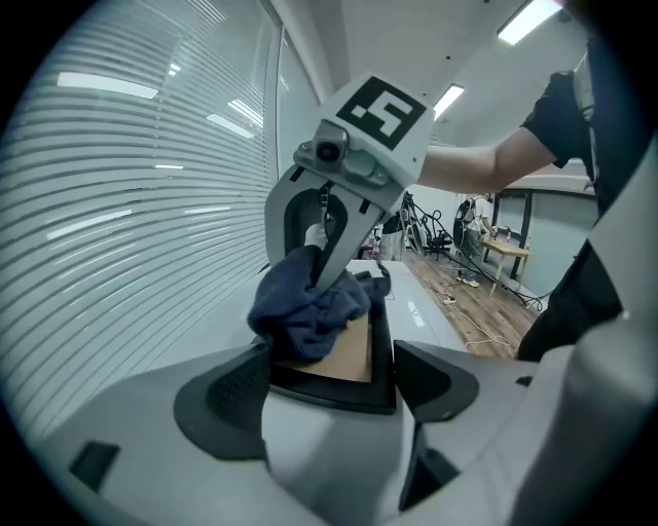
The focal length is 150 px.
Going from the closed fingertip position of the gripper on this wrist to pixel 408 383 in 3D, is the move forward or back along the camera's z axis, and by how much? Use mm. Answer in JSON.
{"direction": "back", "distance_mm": 47}

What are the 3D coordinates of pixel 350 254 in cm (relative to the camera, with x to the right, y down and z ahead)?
(1.7, -0.8, 12.8)

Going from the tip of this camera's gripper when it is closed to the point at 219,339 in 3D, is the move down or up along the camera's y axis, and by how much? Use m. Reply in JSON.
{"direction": "down", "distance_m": 0.026}

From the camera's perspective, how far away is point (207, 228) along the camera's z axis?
0.365m

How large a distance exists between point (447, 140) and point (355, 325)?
4.550 metres

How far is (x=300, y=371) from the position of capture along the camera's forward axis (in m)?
0.097

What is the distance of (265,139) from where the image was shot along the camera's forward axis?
56.5 centimetres

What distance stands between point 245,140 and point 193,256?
465 mm

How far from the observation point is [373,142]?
8.9cm

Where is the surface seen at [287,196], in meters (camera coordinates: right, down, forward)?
(-0.036, -0.057, 0.123)

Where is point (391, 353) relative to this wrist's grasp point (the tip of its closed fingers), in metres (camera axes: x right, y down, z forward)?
(0.044, 0.024, 0.006)

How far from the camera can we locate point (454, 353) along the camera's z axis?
53 millimetres

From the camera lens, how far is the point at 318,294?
119mm

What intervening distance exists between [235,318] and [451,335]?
0.242 meters

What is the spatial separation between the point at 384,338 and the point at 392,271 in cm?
19.5

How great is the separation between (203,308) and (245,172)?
49.1cm

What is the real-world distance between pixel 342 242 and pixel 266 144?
763 mm

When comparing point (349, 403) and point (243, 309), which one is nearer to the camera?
point (349, 403)

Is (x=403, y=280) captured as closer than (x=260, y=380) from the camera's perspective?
No

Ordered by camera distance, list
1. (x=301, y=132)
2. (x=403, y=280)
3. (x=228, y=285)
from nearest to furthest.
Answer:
(x=403, y=280)
(x=228, y=285)
(x=301, y=132)

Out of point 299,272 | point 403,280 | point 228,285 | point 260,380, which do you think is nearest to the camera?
point 260,380

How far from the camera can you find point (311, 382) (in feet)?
0.293

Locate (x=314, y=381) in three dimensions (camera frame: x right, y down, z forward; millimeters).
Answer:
(-11, 80, 90)

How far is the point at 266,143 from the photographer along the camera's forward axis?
0.576 meters

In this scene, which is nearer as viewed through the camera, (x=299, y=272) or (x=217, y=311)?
(x=299, y=272)

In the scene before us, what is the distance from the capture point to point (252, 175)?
1.742 ft

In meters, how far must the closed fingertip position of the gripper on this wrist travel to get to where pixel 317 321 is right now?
0.021
